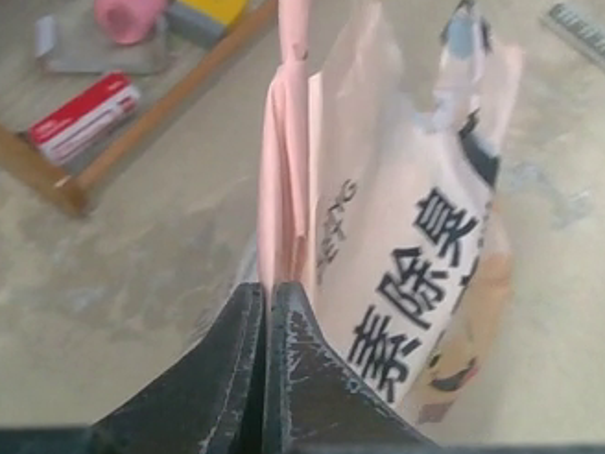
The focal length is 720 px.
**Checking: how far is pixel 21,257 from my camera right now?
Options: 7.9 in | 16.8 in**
16.8 in

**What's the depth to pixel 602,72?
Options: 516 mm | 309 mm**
516 mm

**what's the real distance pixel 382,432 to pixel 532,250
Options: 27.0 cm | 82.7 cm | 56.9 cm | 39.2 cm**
39.2 cm

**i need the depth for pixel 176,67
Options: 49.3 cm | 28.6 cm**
49.3 cm

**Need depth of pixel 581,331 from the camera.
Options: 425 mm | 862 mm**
425 mm

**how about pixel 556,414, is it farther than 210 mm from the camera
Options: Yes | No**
Yes

